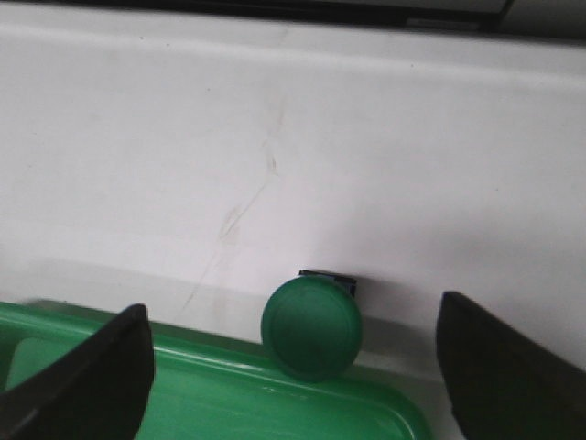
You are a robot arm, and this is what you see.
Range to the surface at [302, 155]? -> Roughly 10.2 inches from the viewpoint.
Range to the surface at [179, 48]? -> Roughly 11.0 inches from the viewpoint.
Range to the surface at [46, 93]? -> Roughly 11.3 inches from the viewpoint.
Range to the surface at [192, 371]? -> Roughly 9.7 inches from the viewpoint.
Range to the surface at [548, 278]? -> Roughly 9.1 inches from the viewpoint.
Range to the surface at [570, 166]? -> Roughly 9.4 inches from the viewpoint.
